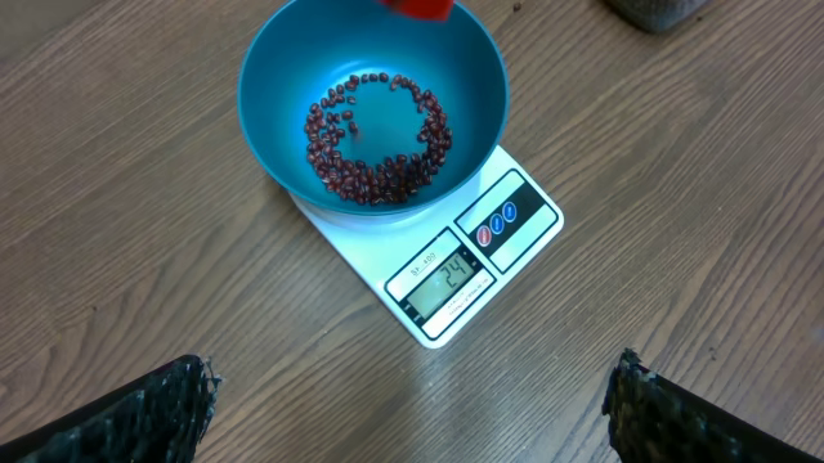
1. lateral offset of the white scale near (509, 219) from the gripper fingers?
0.074 m to the right
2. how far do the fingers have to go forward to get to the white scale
0.226 m
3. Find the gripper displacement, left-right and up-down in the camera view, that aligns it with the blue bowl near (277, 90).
0.094 m to the left, 0.033 m up
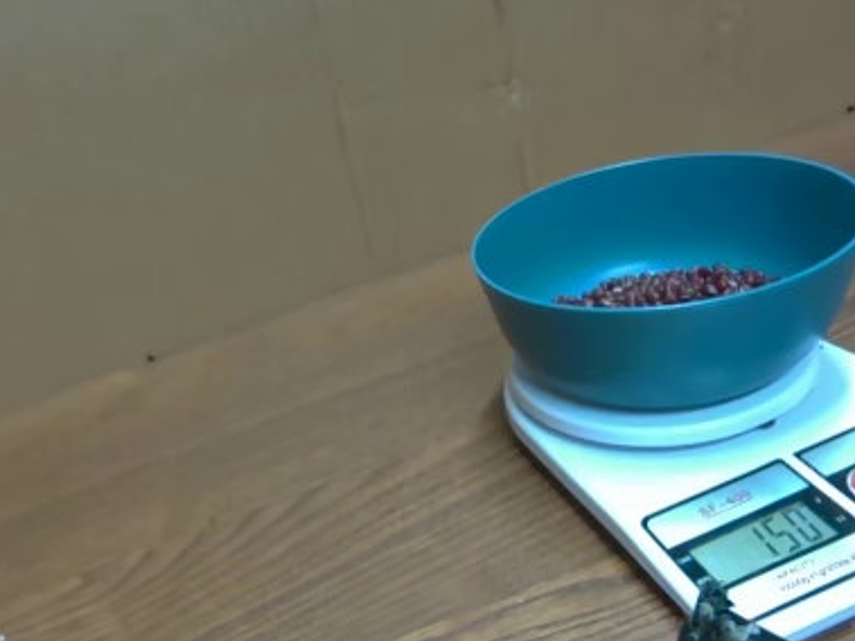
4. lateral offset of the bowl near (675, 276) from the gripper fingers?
0.181 m to the right
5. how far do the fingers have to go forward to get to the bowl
0.303 m
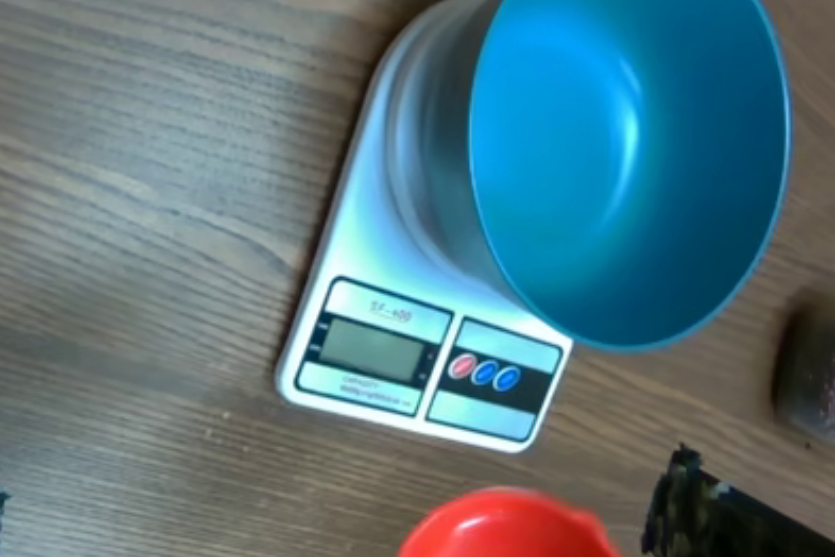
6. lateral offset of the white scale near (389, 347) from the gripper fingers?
0.028 m to the right
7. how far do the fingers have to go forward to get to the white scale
0.201 m
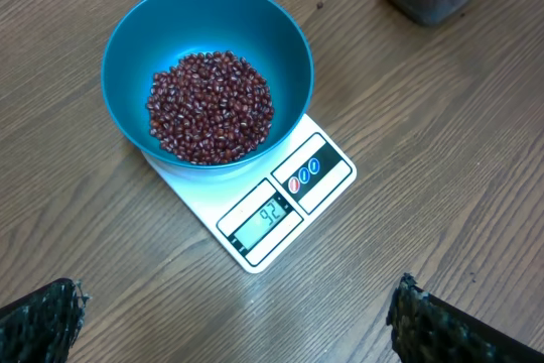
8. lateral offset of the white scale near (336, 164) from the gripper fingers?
0.098 m to the right
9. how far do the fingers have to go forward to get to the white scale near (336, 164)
0.233 m
